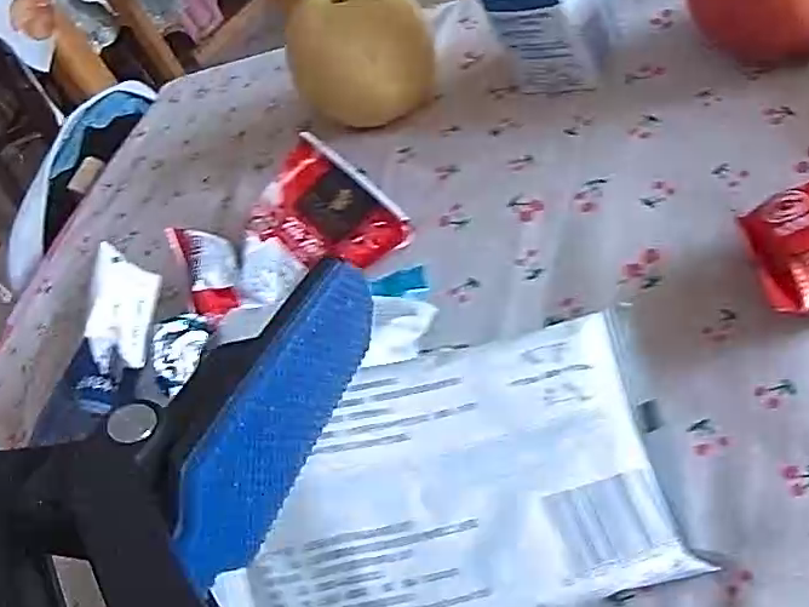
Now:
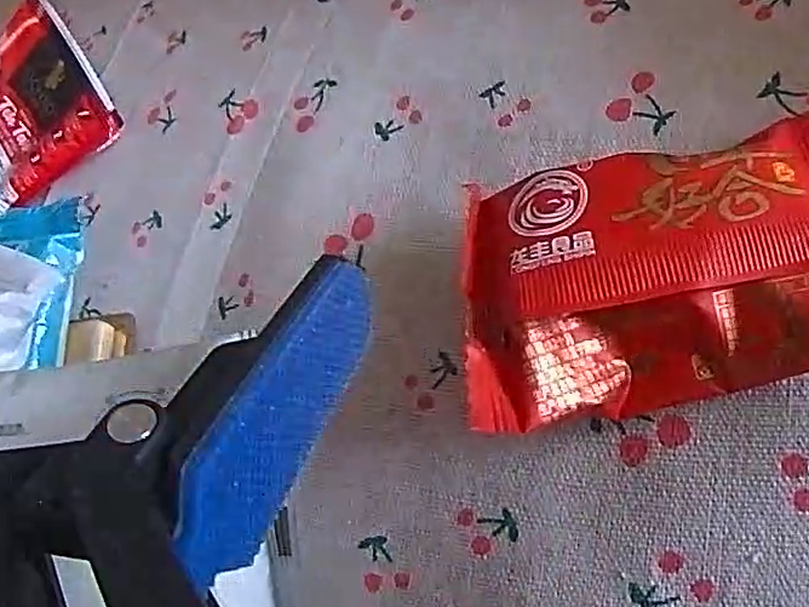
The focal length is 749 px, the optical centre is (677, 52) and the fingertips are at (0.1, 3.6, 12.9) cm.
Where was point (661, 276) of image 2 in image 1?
out of view
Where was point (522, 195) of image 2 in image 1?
[768, 206]
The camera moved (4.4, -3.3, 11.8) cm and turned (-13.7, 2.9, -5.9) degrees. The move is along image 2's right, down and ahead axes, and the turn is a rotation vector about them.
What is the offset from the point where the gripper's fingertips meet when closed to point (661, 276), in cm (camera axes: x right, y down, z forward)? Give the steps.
In image 1: out of view, so can't triangulate
Depth: about 11.9 cm
Right of the camera = (x - centre x) * depth / focal length = (661 - 677) * 11.9 / 749 = -0.3 cm
Down from the camera = (y - centre y) * depth / focal length = (276 - 52) * 11.9 / 749 = 3.6 cm
Offset = (right, down, depth) - fingertips = (-0.3, 3.6, 11.9) - (0.1, 3.6, 12.9) = (-0.4, 0.0, -1.0) cm
Is that point where the fingertips would close? yes
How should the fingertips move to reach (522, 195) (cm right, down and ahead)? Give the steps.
In image 1: (768, 206)
Lens distortion: small
Without the rotation = (768, 206) rotated by (13.7, -2.9, 5.9) degrees = (721, 31)
Disparity in x = 721 - 522 = 199 px
Pixels from centre = 721 - 677 = 44 px
Depth = (focal length * move right - pixels from centre * move ahead) / disparity = (749 * 4.4 - 44 * 11.8) / 199 = (3295.6 - 519.2) / 199 = 2776.4 / 199 = 14.0 cm
Right of the camera = (x - centre x) * depth / focal length = (522 - 677) * 14.0 / 749 = -2.9 cm
Down from the camera = (y - centre y) * depth / focal length = (195 - 52) * 14.0 / 749 = 2.7 cm
Offset = (right, down, depth) - fingertips = (-2.9, 2.7, 14.0) - (0.1, 3.6, 12.9) = (-3.0, -0.9, 1.1) cm
Is that point where the fingertips would close? maybe
